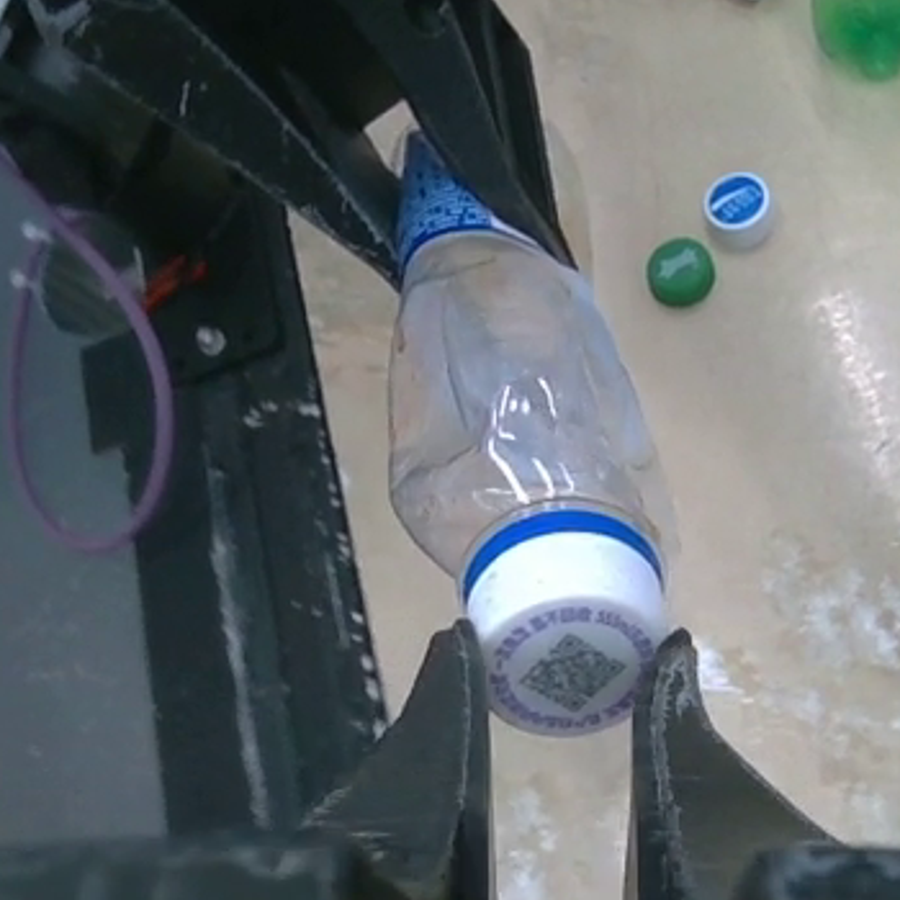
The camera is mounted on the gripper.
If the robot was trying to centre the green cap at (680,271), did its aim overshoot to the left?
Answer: yes
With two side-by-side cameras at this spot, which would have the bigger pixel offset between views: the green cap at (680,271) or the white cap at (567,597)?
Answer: the white cap
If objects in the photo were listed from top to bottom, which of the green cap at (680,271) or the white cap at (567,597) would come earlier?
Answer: the green cap
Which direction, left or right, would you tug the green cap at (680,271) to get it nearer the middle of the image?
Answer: left
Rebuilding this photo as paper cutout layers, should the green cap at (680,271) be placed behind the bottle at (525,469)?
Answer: yes
